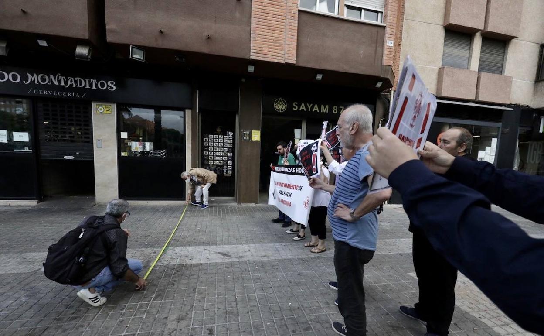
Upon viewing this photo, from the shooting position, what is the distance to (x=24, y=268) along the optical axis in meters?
3.74

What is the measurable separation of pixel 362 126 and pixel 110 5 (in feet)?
22.7

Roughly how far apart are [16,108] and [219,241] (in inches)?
288

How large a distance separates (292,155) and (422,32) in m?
6.91

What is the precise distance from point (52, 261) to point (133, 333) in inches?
43.5

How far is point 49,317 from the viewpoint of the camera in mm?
2723

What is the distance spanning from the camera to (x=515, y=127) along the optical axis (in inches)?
401

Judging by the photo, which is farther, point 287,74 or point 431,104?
point 287,74

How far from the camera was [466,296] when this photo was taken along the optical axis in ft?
11.2

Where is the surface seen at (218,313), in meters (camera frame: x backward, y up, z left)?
(-2.85, -1.63, 0.60)

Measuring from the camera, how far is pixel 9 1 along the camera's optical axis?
551 cm

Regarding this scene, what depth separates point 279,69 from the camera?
289 inches

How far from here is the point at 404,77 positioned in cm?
110

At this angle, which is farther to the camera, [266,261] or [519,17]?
[519,17]

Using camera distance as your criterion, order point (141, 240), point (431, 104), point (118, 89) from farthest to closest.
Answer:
point (118, 89) > point (141, 240) > point (431, 104)

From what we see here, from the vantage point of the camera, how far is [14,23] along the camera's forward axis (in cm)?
560

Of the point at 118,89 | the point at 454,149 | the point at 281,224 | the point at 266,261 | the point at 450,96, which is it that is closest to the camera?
the point at 454,149

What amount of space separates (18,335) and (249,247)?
3.06m

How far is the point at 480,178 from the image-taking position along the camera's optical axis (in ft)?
4.99

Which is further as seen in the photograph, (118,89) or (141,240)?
(118,89)

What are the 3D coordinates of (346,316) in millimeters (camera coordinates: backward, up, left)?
(-2225, -1295, -654)

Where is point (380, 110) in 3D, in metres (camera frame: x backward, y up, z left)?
(-9.26, 2.09, -3.96)

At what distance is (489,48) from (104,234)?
44.7 ft
